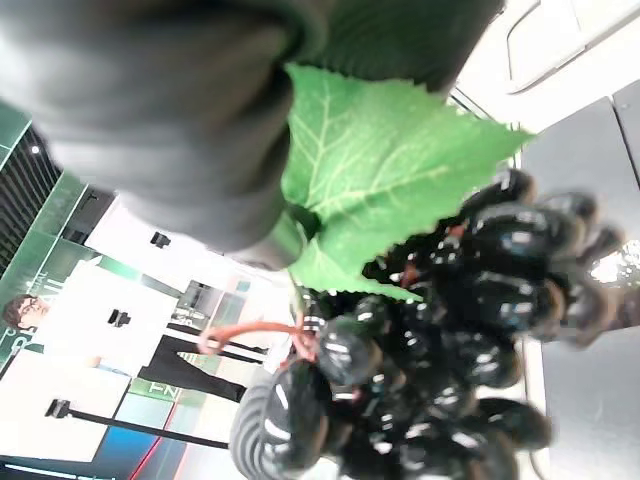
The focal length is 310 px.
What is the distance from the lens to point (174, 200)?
2.22 inches

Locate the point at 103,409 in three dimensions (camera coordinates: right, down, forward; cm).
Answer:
(-62.8, 48.1, 97.4)

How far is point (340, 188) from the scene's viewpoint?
9.7 centimetres

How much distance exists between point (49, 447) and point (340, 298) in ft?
3.769

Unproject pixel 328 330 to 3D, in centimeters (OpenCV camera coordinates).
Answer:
(0.8, 2.7, 11.1)

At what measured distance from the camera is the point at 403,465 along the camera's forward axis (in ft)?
0.340

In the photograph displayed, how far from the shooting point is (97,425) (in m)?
0.952

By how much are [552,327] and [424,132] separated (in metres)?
0.070

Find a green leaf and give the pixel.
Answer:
(380, 179)

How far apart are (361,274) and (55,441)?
3.830 feet

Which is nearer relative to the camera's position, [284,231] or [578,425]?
[284,231]

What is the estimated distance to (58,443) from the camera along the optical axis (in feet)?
2.873

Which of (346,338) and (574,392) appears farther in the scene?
(574,392)

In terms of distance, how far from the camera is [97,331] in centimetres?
107.5

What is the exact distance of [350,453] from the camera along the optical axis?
10.9 cm

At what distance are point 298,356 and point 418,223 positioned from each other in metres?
0.068

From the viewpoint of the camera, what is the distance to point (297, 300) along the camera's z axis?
134 millimetres

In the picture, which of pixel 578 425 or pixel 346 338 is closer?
pixel 346 338
